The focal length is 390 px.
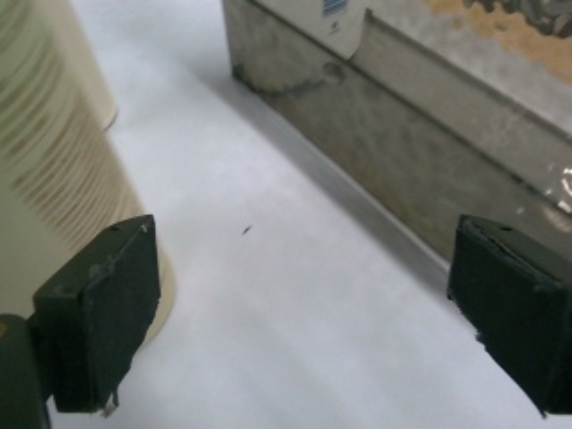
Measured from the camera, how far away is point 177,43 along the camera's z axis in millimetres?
329

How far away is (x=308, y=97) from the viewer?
9.26 inches

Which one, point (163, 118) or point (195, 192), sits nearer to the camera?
point (195, 192)

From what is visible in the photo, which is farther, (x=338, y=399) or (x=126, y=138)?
(x=126, y=138)

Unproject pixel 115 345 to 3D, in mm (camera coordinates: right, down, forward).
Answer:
(-32, 25, 72)

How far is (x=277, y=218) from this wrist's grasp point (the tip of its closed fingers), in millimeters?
122

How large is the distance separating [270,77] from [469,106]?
5.82 inches

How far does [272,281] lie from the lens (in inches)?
8.37

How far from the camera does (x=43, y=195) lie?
0.321 ft

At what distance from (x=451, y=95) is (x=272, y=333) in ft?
0.725

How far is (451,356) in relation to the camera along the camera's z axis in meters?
0.193

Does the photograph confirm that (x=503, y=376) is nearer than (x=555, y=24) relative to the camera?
Yes

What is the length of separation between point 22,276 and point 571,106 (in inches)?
12.67

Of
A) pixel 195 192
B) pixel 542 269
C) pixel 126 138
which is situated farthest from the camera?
pixel 126 138

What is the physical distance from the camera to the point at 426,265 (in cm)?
21.9

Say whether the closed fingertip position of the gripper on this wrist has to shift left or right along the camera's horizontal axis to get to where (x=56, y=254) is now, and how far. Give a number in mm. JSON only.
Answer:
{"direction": "left", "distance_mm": 72}

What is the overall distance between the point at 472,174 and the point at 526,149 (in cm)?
13.2

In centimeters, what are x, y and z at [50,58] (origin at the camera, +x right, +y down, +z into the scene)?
(-5.7, -3.8, 9.2)

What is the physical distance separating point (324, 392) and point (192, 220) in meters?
0.120

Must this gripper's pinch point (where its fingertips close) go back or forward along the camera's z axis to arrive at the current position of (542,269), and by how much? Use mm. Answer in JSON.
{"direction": "back", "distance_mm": 41}

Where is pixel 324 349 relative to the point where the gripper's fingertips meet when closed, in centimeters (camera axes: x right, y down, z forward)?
(1.4, 6.1, 8.1)

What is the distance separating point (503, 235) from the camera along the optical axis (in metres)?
0.085

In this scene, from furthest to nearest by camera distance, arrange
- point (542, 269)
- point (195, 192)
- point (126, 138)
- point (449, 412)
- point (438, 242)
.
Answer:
point (126, 138) > point (195, 192) > point (438, 242) > point (449, 412) > point (542, 269)

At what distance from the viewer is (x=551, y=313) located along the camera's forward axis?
0.068m

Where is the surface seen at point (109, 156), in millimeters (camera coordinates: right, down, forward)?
(-58, -19, 125)

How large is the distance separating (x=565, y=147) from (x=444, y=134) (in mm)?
157

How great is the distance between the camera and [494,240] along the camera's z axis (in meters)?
0.083
